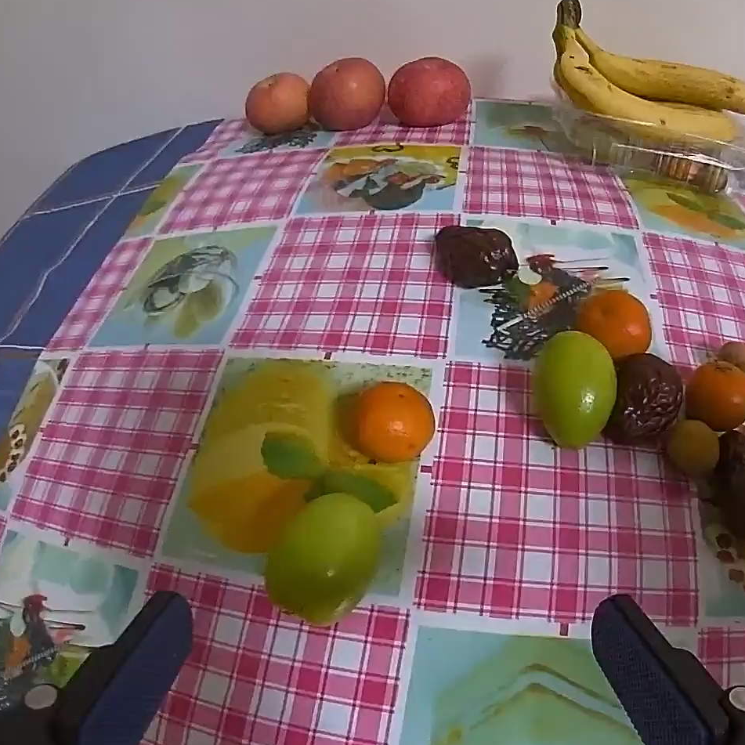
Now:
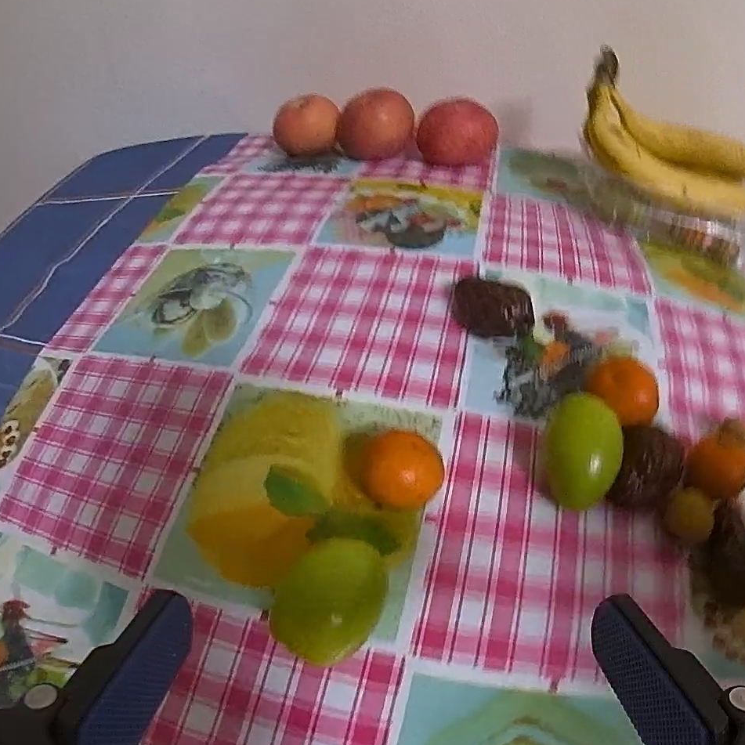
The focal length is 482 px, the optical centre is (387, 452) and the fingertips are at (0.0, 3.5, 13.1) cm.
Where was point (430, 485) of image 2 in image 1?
[421, 434]
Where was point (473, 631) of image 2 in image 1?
[477, 579]
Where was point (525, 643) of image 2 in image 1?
[531, 587]
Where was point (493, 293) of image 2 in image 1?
[473, 241]
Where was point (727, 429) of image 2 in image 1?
[727, 357]
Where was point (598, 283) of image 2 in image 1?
[583, 222]
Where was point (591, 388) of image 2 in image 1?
[580, 326]
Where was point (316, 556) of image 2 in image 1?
[308, 513]
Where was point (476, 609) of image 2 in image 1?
[478, 557]
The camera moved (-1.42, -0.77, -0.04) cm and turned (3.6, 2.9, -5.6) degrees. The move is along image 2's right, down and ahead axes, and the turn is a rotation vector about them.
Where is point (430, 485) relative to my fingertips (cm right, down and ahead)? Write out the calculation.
Match in image 1: (421, 434)
Lens distortion: small
Corrected for the turn = (421, 434) rotated by (-3.6, -2.9, 5.6) degrees = (397, 466)
Parallax in x = 397 - 430 = -33 px
Pixels from centre = 397 - 387 = 10 px
Depth = (focal length * move right - pixels from centre * move ahead) / parallax = (482 * (-1.42) - 10 * (-0.04)) / (-33) = (-684.44 - (-0.4)) / (-33) = -684.04 / (-33) = 20.7 cm
Right of the camera = (x - centre x) * depth / focal length = (430 - 387) * 20.7 / 482 = 1.8 cm
Down from the camera = (y - centre y) * depth / focal length = (485 - 452) * 20.7 / 482 = 1.4 cm
From the fingertips = (right, down, depth) - fingertips = (1.8, 1.4, 20.7) - (0.0, 3.5, 13.1) = (1.8, -2.1, 7.6) cm
If I closed now, would that point be between the fingertips? no
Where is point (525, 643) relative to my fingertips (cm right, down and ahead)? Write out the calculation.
Match in image 1: (531, 587)
Lens distortion: too large to triangulate
Depth by eye ~ 18.0 cm
Right of the camera ~ 5.6 cm
Down from the camera ~ 7.8 cm
From the fingertips = (right, down, depth) - fingertips = (5.6, 7.8, 18.0) - (0.0, 3.5, 13.1) = (5.6, 4.3, 4.9) cm
If I closed now, would that point be between the fingertips? no
